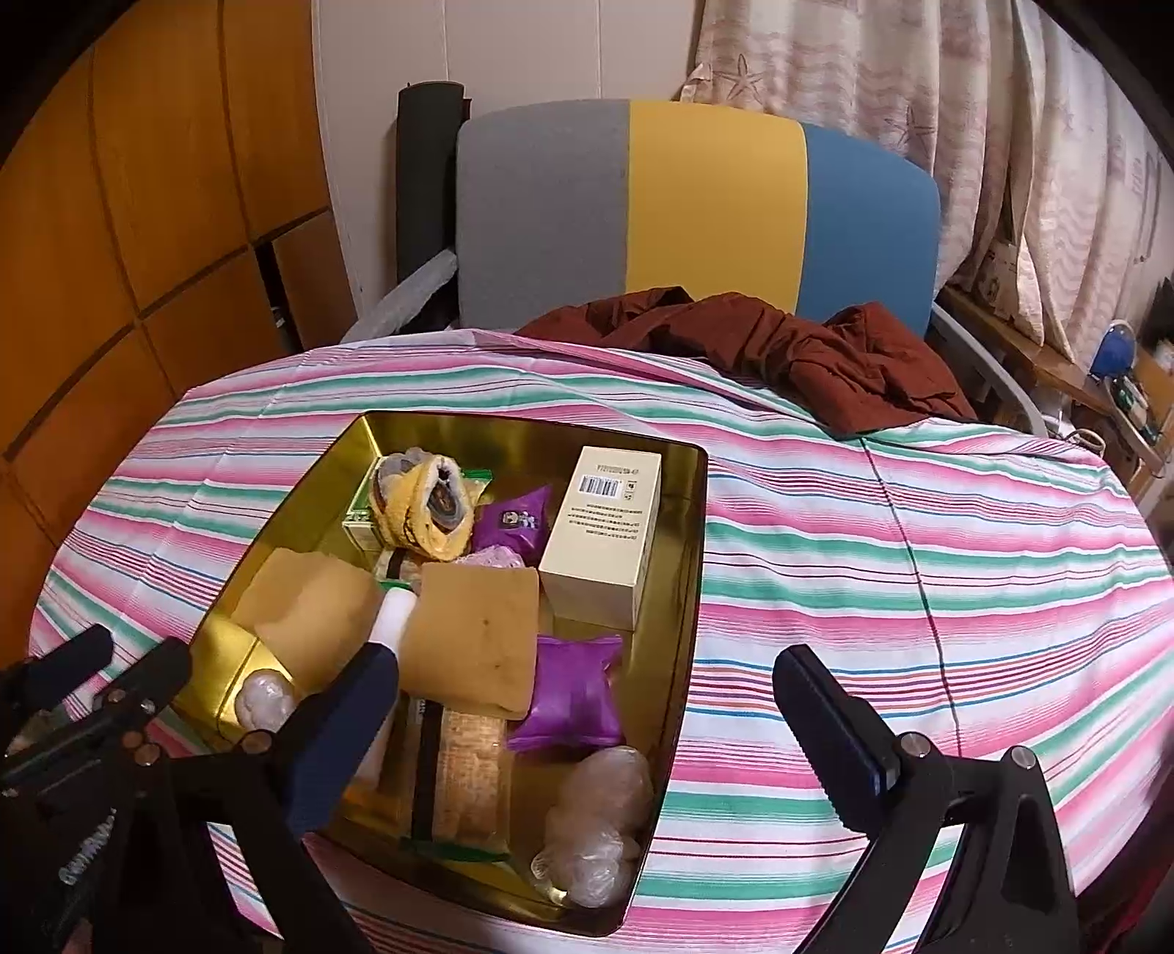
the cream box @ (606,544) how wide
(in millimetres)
about 52 millimetres
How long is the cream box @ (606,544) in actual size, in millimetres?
about 105 millimetres
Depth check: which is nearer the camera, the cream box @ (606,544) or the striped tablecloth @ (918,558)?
the cream box
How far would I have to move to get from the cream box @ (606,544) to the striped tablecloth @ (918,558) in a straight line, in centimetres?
about 25.3 centimetres
